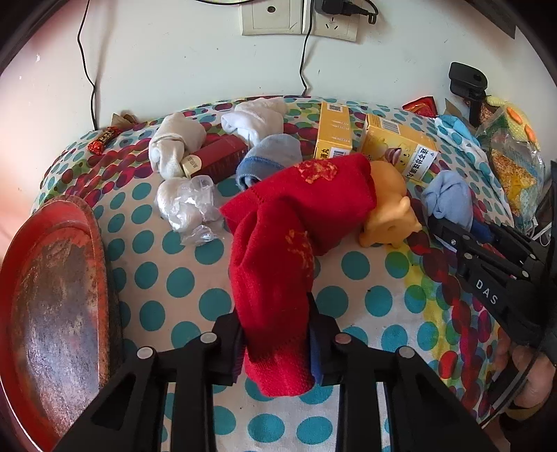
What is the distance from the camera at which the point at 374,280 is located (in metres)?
0.150

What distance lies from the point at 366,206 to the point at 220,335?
0.107m

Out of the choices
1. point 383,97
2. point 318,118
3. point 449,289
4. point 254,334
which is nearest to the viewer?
point 254,334

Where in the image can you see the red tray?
[52, 278]

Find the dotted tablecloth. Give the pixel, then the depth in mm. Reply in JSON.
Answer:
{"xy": [181, 285], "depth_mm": 148}

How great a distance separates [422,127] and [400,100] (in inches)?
2.76

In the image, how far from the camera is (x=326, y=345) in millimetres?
75

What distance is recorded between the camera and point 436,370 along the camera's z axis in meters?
0.109

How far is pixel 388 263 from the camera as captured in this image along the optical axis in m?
0.156

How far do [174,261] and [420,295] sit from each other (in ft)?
0.663

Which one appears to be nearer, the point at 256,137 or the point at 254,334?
the point at 254,334

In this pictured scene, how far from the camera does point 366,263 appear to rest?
0.157 metres

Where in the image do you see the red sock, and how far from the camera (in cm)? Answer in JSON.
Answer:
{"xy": [279, 264], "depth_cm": 9.7}

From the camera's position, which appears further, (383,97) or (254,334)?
(383,97)

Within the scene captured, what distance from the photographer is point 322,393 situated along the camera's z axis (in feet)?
0.368

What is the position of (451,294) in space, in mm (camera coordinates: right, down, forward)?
(160, 49, 140)

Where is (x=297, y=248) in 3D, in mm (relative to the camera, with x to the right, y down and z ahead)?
(11, 4, 108)

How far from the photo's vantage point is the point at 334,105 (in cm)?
18.7

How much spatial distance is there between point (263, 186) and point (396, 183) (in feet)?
0.337

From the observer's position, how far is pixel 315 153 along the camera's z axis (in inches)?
6.54
